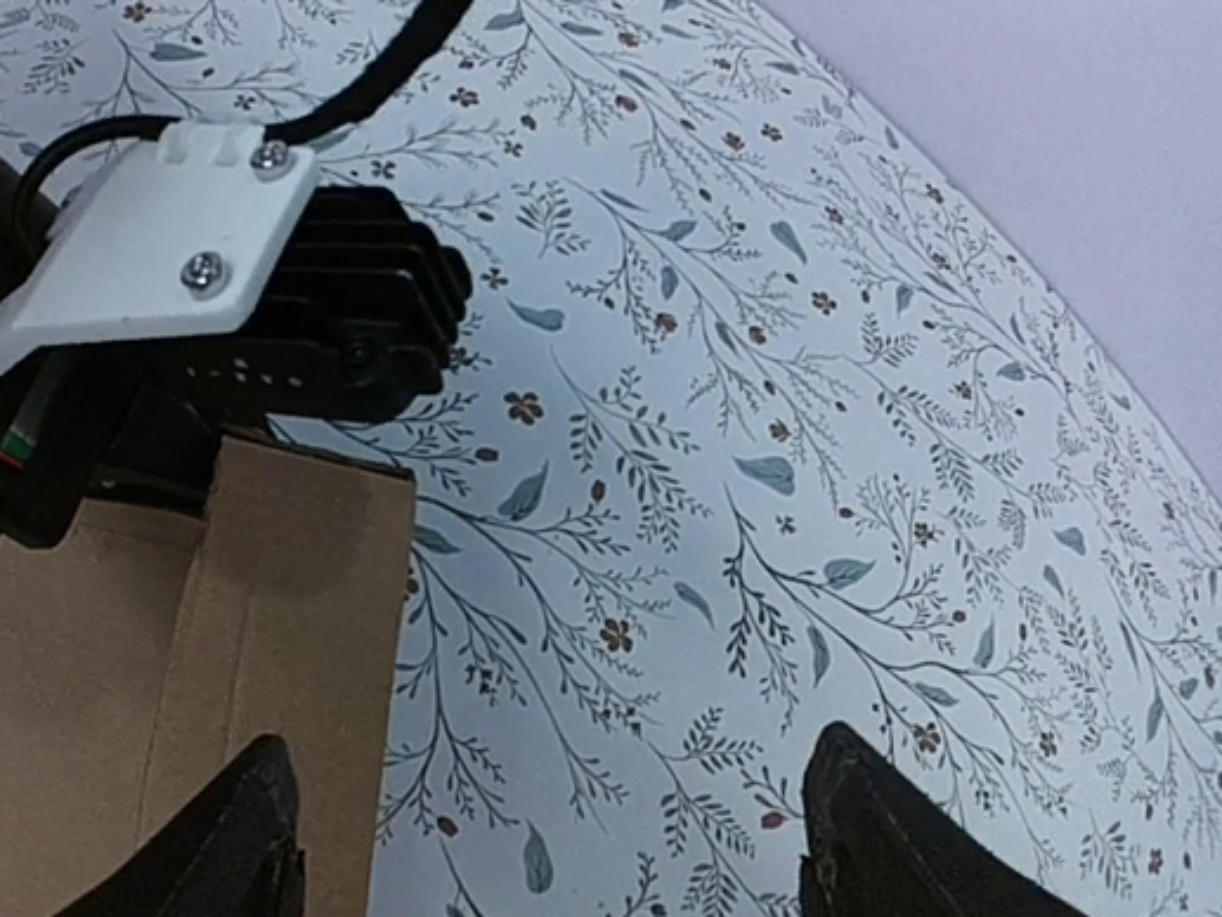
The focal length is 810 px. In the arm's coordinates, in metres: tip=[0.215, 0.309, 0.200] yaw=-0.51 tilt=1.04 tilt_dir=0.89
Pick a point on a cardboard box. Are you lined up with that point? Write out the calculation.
Cardboard box: at (34, 707)
Where the gripper would land if lowered vertically: (390, 807)
Gap right in the image ≈ -0.117 m
Gap up in the image ≈ 0.014 m
Image right, in the arm's axes = (cos(yaw), sin(yaw)) = (cos(-0.51), sin(-0.51)) = (0.873, -0.488)
Image up, in the arm's axes = (-sin(yaw), cos(yaw)) = (0.488, 0.873)
Move = gap right · image right + gap up · image up = -0.117 · (0.873, -0.488) + 0.014 · (0.488, 0.873) = (-0.095, 0.069) m
Target = tip + move = (0.215, 0.309) + (-0.095, 0.069) = (0.120, 0.378) m
Length of the move = √((-0.095)² + 0.069²) = 0.117 m
Lined up (within 0.02 m)? 0.117 ≥ 0.02, so no
